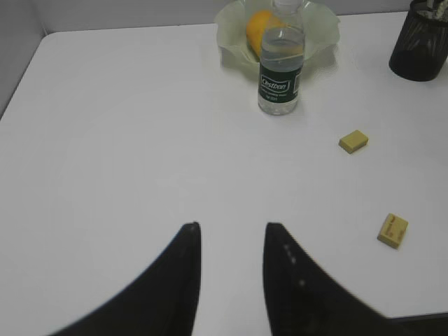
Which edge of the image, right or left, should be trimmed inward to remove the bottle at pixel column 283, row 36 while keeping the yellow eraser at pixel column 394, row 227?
left
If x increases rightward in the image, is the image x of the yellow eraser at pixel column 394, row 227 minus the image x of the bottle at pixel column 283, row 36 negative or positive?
positive
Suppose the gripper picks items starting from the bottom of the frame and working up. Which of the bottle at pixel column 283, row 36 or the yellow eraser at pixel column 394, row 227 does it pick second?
the bottle
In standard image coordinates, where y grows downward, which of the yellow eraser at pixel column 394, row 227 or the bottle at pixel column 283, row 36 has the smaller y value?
the bottle
